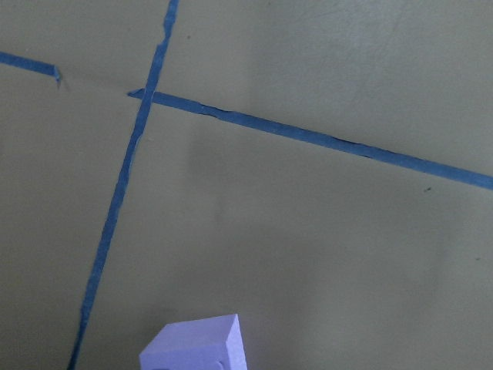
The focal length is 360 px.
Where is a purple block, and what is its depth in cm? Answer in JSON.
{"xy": [208, 343], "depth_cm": 22.8}
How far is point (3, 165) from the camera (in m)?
0.302
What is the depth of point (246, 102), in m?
0.288
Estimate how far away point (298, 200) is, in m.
0.281
